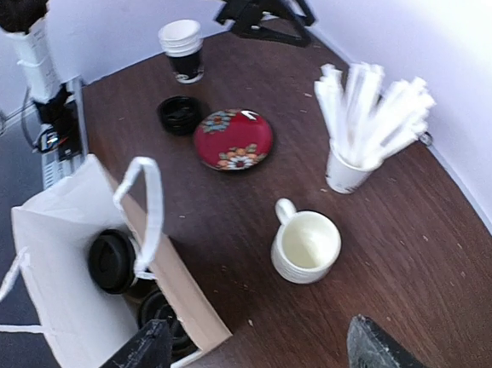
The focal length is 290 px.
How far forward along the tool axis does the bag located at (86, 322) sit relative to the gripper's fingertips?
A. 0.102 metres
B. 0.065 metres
A. 0.102 metres
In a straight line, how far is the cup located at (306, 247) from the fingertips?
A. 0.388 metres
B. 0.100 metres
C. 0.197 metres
A. 0.388 metres
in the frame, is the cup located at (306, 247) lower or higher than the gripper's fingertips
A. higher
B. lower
A. higher
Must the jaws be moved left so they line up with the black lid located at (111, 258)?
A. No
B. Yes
B. Yes
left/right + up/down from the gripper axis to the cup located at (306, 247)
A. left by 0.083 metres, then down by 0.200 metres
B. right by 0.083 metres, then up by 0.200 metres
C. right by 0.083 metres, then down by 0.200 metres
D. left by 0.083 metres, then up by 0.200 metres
C. right by 0.083 metres, then down by 0.200 metres
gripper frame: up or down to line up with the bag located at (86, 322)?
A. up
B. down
B. down
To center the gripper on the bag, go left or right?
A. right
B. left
B. left
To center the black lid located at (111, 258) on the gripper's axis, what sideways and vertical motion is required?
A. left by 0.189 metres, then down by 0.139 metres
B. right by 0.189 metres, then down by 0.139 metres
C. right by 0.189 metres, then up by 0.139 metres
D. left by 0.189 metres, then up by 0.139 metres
A. left by 0.189 metres, then down by 0.139 metres
